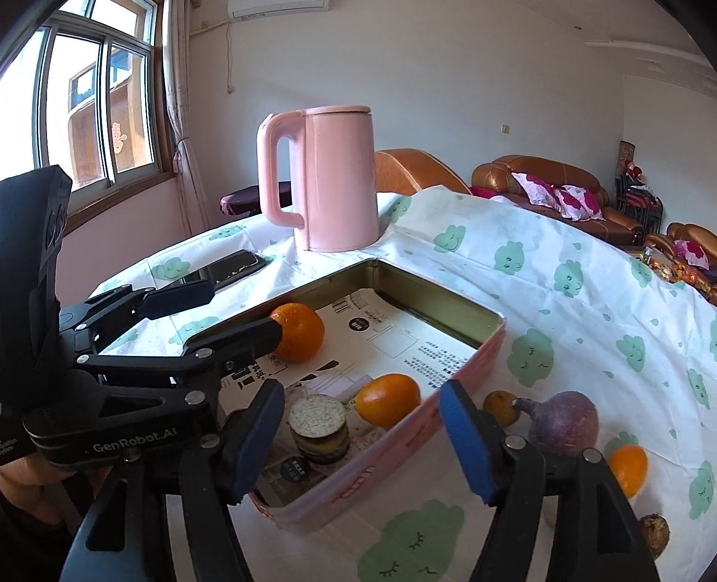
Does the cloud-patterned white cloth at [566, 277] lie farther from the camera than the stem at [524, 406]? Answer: Yes.
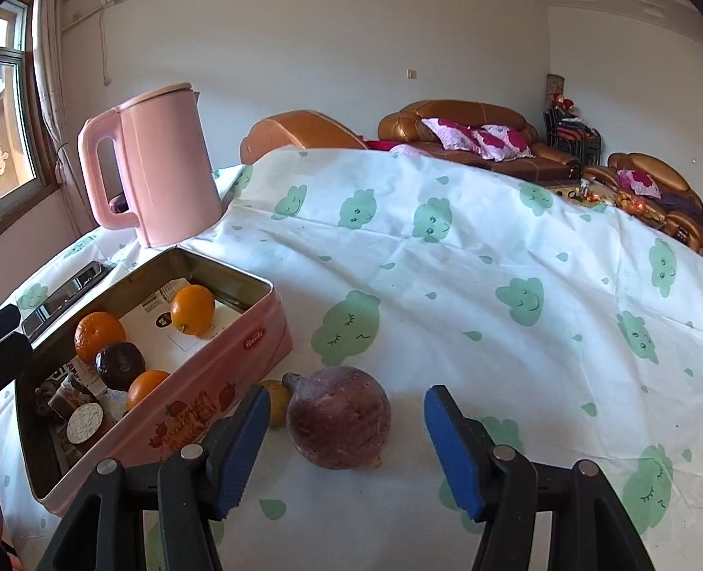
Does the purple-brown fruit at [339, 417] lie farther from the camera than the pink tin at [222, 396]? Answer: No.
